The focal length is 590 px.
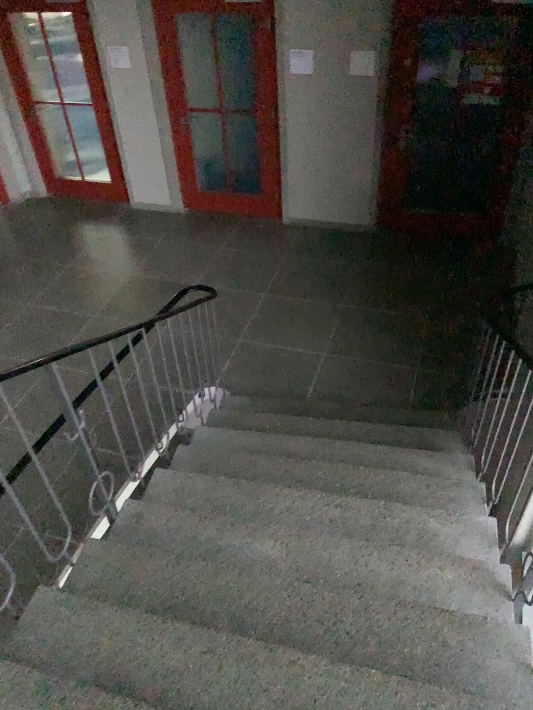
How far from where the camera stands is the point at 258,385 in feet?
14.3

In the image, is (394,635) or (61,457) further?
(61,457)

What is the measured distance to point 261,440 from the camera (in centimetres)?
348

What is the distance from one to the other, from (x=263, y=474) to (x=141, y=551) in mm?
899

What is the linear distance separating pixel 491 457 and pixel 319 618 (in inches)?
59.4

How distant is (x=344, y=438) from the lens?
3582 millimetres

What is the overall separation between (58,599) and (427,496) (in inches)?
68.6

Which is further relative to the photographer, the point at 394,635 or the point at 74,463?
the point at 74,463

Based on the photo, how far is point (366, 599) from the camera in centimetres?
211

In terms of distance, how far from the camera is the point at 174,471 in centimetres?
301

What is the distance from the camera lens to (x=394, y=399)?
4.23 m

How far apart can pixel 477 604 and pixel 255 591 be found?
31.3 inches

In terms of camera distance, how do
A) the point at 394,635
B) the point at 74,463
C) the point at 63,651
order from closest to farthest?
the point at 63,651 → the point at 394,635 → the point at 74,463

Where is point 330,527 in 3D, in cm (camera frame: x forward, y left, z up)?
(256, -28, -78)

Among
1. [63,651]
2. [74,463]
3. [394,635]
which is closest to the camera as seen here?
[63,651]

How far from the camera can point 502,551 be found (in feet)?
7.93

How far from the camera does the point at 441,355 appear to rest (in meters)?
4.66

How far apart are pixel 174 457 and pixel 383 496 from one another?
1.12m

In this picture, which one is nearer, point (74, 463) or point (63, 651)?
point (63, 651)

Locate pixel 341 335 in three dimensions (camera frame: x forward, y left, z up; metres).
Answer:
(4.97, -0.64, 0.10)

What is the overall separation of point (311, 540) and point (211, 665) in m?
0.79

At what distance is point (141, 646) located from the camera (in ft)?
5.94

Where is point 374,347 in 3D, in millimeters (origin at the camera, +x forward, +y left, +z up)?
(4793, -892, 6)
